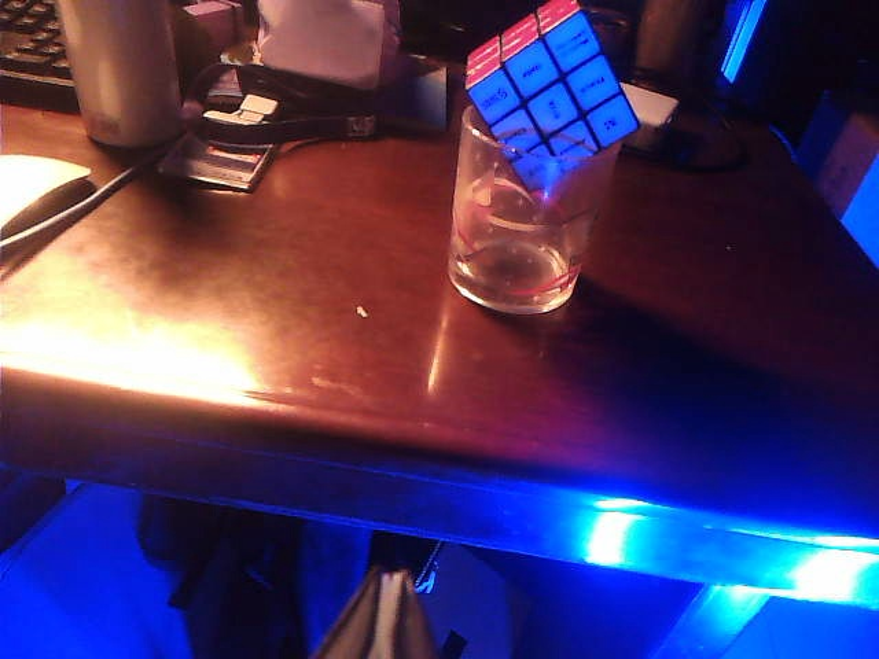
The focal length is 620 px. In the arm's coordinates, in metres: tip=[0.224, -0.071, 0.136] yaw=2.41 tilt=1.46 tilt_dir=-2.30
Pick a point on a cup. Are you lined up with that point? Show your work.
Cup: pixel (526, 206)
Going straight down, the gripper lands: below the picture
Gap right in the picture ≈ 0.045 m
Gap up in the picture ≈ 0.224 m
Picture right, in the arm's axes = (cos(yaw), sin(yaw)) = (cos(2.41), sin(2.41)) = (-0.744, 0.668)
Picture up, in the arm's axes = (-sin(yaw), cos(yaw)) = (-0.668, -0.744)
Move = gap right × picture right + gap up × picture up = 0.045 × (-0.744, 0.668) + 0.224 × (-0.668, -0.744) = (-0.183, -0.137) m
New position = tip + move = (0.224, -0.071) + (-0.183, -0.137) = (0.041, -0.208) m
Distance to move = √((-0.183)² + (-0.137)²) = 0.229 m
Lined up (within 0.02 m)? 0.229 ≥ 0.02, so no
